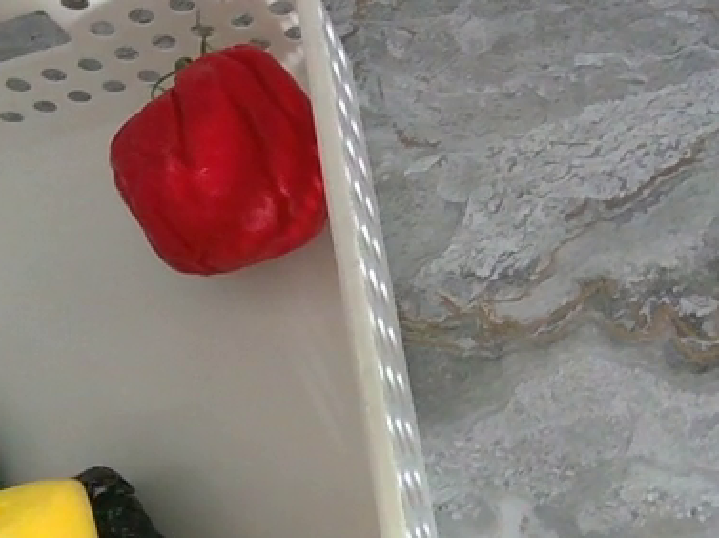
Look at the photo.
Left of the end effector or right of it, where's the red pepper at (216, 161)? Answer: left
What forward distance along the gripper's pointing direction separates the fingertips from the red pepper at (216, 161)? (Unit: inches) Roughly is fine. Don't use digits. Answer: five inches
